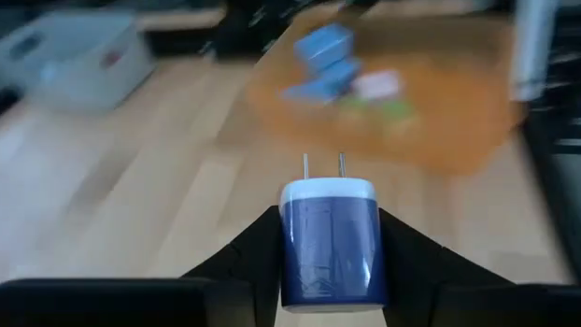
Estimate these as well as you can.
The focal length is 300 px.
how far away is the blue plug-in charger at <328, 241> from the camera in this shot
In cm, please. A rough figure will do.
8 cm
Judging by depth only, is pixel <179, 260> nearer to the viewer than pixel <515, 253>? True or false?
False
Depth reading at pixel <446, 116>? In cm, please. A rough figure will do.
34 cm
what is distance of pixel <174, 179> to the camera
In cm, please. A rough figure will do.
34 cm
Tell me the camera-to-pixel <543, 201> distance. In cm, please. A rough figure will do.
26 cm
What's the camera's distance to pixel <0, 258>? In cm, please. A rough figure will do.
30 cm
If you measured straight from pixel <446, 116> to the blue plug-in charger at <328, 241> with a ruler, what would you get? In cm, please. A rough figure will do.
32 cm
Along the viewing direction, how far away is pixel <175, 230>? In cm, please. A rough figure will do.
29 cm
